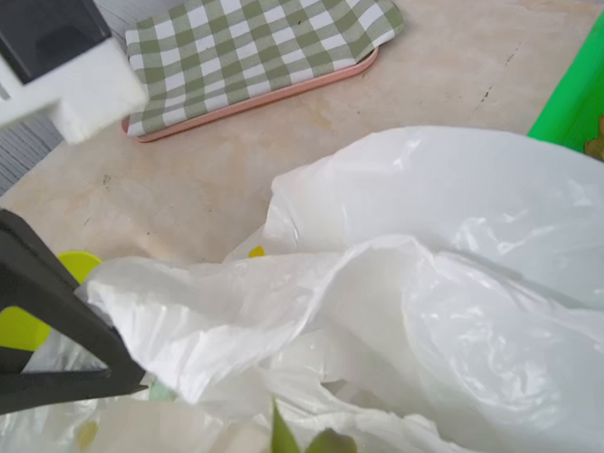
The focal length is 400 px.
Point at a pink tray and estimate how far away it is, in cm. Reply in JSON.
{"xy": [358, 68], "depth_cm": 41.8}
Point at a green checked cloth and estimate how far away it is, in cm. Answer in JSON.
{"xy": [302, 17], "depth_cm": 47.9}
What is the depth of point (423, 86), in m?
0.398
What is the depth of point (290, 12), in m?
0.490
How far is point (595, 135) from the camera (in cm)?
25.1
